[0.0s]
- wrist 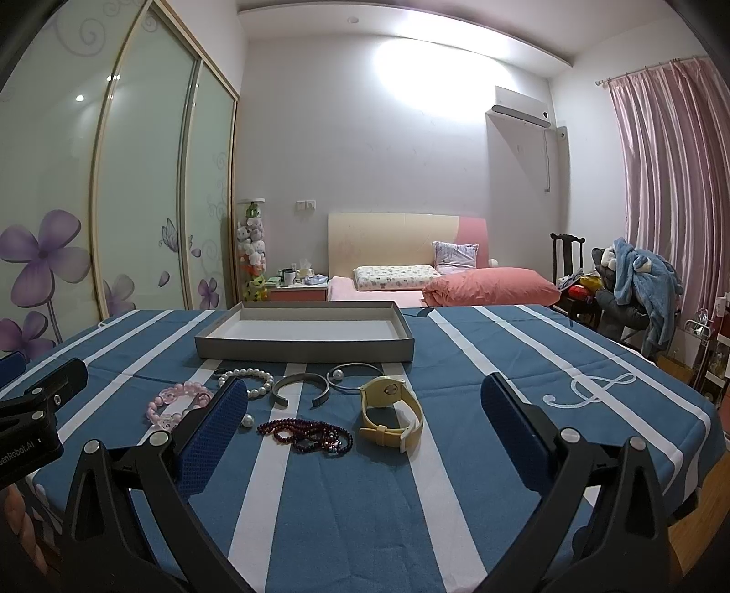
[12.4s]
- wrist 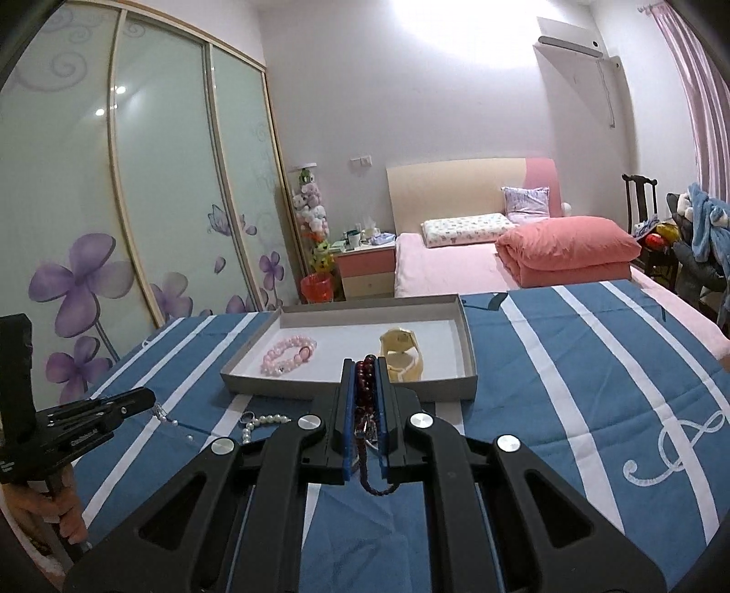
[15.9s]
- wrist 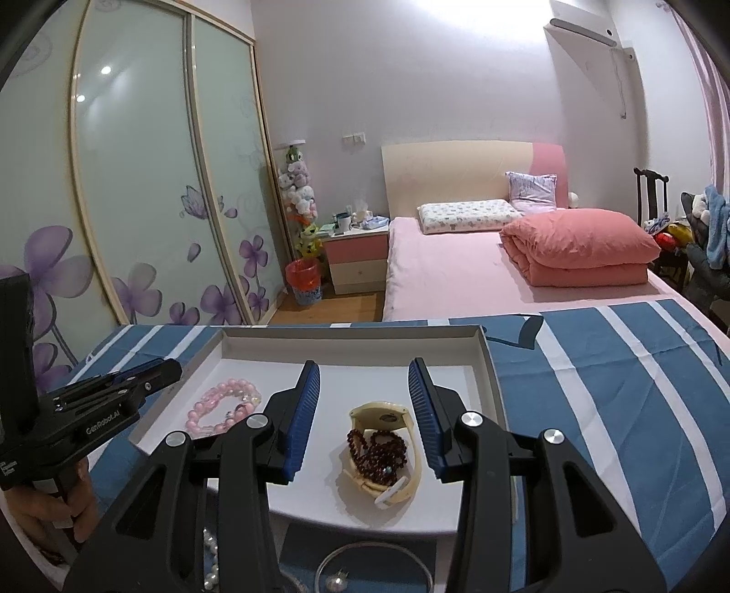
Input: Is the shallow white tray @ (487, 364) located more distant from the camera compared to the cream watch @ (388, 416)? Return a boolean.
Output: True
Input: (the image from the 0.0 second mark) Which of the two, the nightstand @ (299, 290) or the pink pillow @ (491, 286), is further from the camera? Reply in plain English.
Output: It would be the nightstand.
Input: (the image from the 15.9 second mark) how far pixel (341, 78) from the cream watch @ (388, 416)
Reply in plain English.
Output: The distance is about 2.27 metres.
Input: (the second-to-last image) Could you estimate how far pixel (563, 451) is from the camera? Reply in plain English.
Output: Pixel (563, 451) sits about 0.18 metres away.
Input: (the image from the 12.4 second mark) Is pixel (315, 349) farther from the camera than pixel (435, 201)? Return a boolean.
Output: False
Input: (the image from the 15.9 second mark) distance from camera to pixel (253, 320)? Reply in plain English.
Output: Roughly 1.69 metres.
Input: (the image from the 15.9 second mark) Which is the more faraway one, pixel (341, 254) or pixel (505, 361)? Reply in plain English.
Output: That's pixel (341, 254).
